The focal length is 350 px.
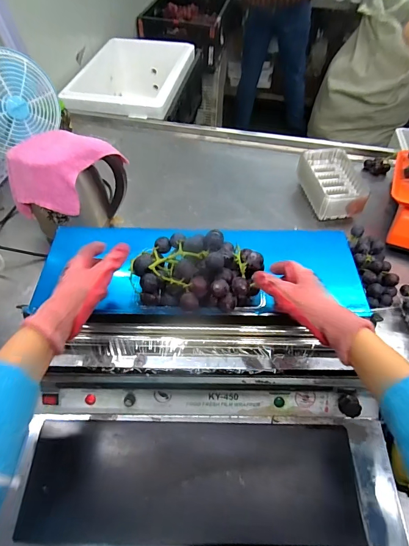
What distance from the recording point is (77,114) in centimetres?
114.4

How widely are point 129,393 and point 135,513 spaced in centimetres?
13.1

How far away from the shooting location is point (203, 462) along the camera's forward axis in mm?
414

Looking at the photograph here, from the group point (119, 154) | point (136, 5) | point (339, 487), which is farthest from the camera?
point (136, 5)

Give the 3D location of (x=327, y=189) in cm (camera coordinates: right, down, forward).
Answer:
(30.2, -20.4, 85.7)

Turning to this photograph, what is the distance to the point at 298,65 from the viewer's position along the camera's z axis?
226.3cm

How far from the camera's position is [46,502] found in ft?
1.30

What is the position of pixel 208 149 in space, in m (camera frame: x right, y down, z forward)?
(0.012, -0.372, 1.051)

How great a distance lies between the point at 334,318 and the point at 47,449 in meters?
0.36

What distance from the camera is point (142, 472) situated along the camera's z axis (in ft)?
1.35

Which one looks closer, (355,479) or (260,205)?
(355,479)

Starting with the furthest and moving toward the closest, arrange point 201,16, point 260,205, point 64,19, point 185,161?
point 201,16
point 64,19
point 185,161
point 260,205

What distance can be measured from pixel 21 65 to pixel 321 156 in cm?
71.2

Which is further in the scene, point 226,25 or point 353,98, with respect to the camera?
point 226,25

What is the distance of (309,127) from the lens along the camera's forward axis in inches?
97.47

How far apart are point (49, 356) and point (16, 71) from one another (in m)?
0.63

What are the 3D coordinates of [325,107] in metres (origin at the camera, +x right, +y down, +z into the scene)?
(0.782, -1.075, 2.266)

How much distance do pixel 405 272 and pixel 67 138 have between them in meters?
0.78

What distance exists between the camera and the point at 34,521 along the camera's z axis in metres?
0.39

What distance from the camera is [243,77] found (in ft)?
7.64

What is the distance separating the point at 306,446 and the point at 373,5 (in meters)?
2.57

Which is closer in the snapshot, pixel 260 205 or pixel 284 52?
pixel 260 205

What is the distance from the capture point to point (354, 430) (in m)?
0.45
